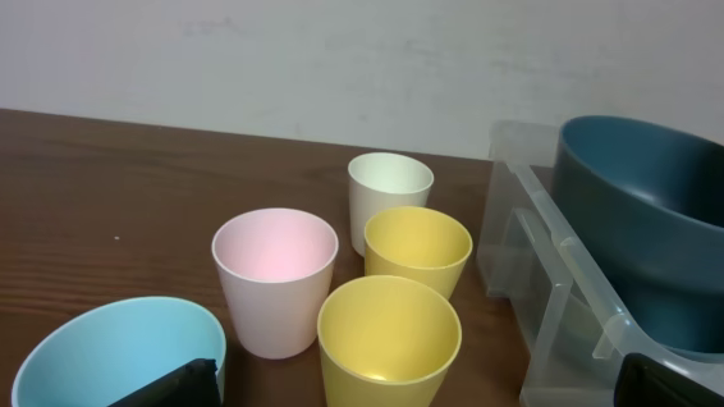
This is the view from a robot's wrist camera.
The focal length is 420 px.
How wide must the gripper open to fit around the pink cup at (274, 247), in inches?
Best guess: 2.4in.
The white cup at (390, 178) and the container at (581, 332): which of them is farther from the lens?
The white cup is further away.
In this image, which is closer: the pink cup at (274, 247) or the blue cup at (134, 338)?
The blue cup is nearer the lens.
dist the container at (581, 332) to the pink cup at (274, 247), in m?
Roughly 0.206m in a straight line.
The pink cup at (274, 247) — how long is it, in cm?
I'd put the pink cup at (274, 247) at 10.0cm.
